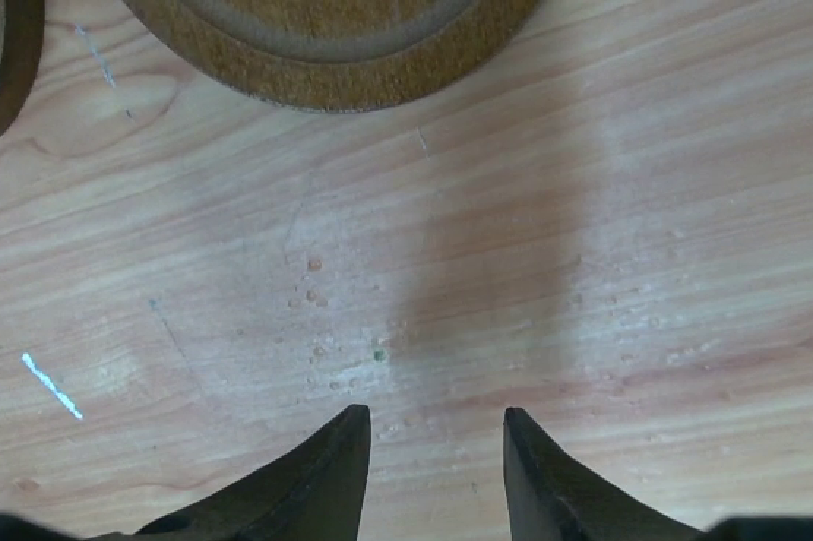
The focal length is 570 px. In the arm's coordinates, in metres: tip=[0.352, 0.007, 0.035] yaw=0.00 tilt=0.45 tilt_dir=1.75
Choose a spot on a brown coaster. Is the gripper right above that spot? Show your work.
Brown coaster: pixel (315, 54)
Going straight down, the gripper lands at: (443, 386)
Gap right in the image ≈ -0.026 m
Gap up in the image ≈ 0.086 m
Image right, in the arm's axes = (cos(yaw), sin(yaw)) = (cos(0.00), sin(0.00)) = (1.000, 0.000)
Image up, in the arm's axes = (-sin(yaw), cos(yaw)) = (0.000, 1.000)
Move = gap right · image right + gap up · image up = -0.026 · (1.000, 0.000) + 0.086 · (0.000, 1.000) = (-0.026, 0.086) m
Target = tip + move = (0.352, 0.007) + (-0.026, 0.086) = (0.326, 0.093) m
Length of the move = √((-0.026)² + 0.086²) = 0.090 m
Lined up (within 0.02 m)? 0.090 ≥ 0.02, so no
